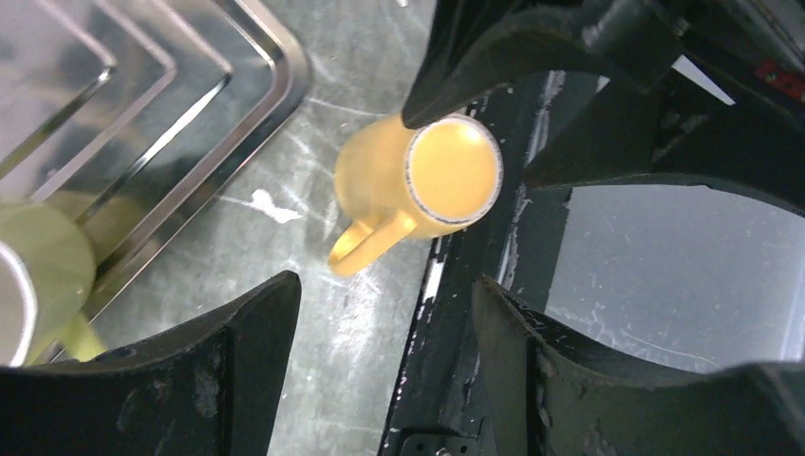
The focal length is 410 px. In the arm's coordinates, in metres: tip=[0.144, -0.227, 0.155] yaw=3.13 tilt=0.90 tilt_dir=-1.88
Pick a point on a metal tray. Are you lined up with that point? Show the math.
Metal tray: pixel (152, 85)
Where the gripper would land if lowered straight down: (320, 246)
Offset right in the picture ≈ -0.102 m
Offset up in the picture ≈ 0.098 m
Picture right, in the arm's axes = (cos(yaw), sin(yaw)) = (cos(3.13), sin(3.13)) = (-1.000, 0.012)
Picture up, in the arm's axes = (-sin(yaw), cos(yaw)) = (-0.012, -1.000)
Move = offset right * picture right + offset up * picture up = -0.102 * (-1.000, 0.012) + 0.098 * (-0.012, -1.000) = (0.101, -0.099) m
Goal = tip + move = (0.144, -0.227) + (0.101, -0.099) = (0.245, -0.326) m
Length of the move = sqrt(0.101^2 + (-0.099)^2) = 0.141 m
Lined up (within 0.02 m)? 0.141 >= 0.02, so no
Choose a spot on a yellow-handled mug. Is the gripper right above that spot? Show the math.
Yellow-handled mug: pixel (418, 180)
Where the gripper would land if lowered straight down: (320, 246)
Offset right in the picture ≈ 0.031 m
Offset up in the picture ≈ 0.039 m
Picture right, in the arm's axes = (cos(yaw), sin(yaw)) = (cos(3.13), sin(3.13)) = (-1.000, 0.012)
Picture up, in the arm's axes = (-sin(yaw), cos(yaw)) = (-0.012, -1.000)
Move = offset right * picture right + offset up * picture up = 0.031 * (-1.000, 0.012) + 0.039 * (-0.012, -1.000) = (-0.031, -0.039) m
Goal = tip + move = (0.144, -0.227) + (-0.031, -0.039) = (0.113, -0.266) m
Length of the move = sqrt((-0.031)^2 + (-0.039)^2) = 0.050 m
Lined up (within 0.02 m)? 0.050 >= 0.02, so no
